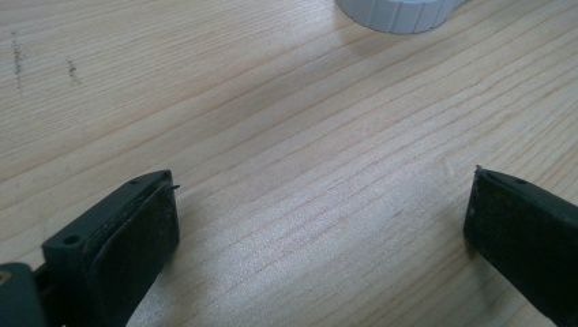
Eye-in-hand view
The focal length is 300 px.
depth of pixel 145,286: 7 cm
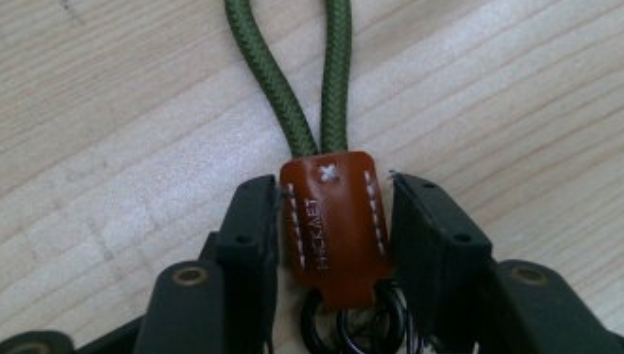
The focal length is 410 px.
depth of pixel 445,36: 12 cm
